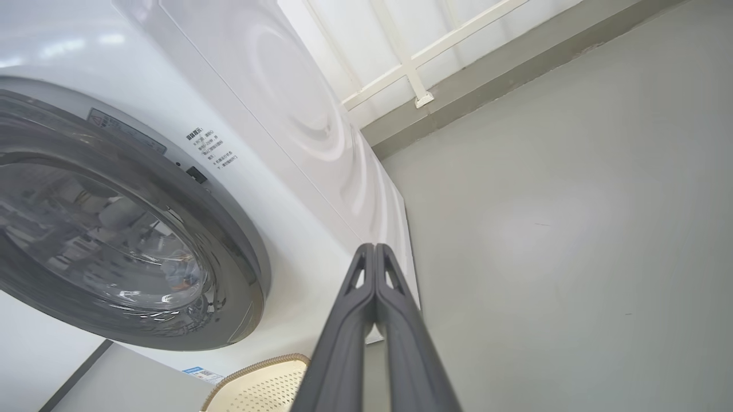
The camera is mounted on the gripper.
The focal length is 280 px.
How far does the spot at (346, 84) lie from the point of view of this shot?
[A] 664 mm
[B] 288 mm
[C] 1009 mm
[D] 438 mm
C
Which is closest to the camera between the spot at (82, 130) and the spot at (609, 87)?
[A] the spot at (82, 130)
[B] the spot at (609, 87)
A
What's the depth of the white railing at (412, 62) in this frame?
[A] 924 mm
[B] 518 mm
A
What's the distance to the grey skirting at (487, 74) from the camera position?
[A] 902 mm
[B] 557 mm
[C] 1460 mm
A
